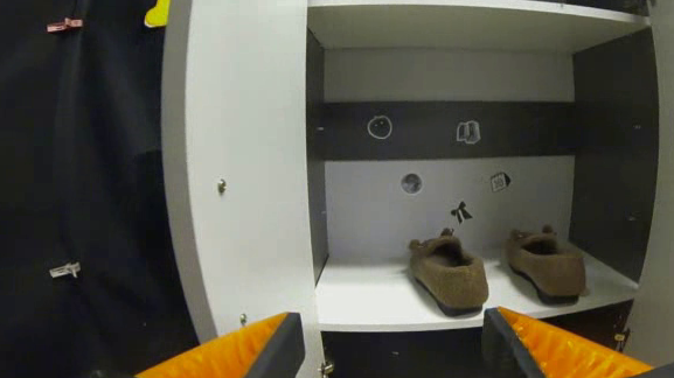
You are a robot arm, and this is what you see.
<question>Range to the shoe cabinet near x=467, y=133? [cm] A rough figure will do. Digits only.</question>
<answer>65</answer>
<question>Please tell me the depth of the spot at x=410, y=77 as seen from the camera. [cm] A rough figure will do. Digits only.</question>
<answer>64</answer>
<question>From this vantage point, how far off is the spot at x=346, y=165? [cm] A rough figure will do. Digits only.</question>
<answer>68</answer>
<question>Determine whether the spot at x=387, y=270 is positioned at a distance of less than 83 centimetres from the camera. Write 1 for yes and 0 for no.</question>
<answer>1</answer>
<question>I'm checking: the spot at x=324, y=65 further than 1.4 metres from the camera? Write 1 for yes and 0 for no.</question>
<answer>0</answer>
